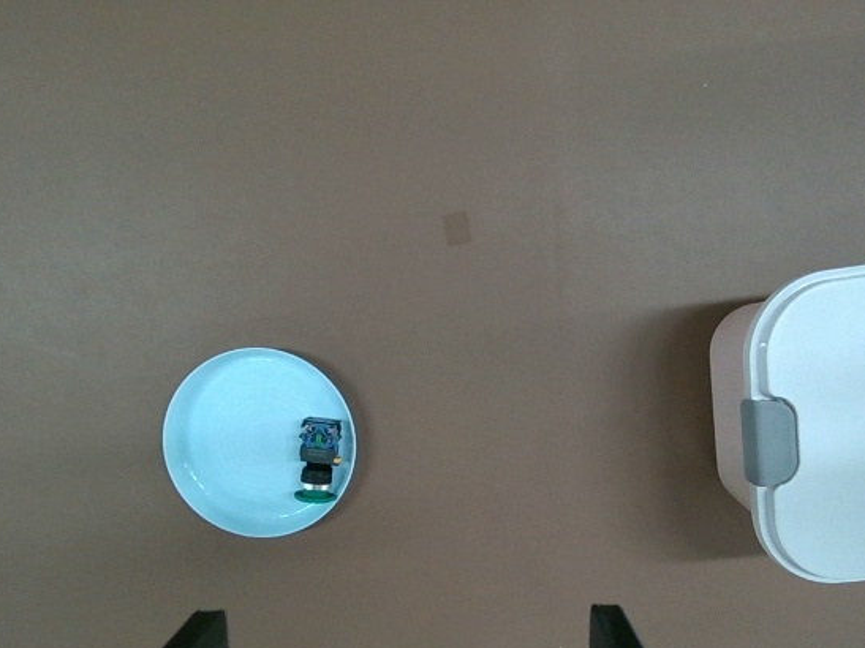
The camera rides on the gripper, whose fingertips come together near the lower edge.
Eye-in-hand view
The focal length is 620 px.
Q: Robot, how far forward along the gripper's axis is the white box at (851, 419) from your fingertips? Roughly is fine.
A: 281 millimetres
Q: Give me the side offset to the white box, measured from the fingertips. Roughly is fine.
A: right by 301 millimetres
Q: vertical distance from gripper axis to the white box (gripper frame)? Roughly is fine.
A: up by 13 millimetres
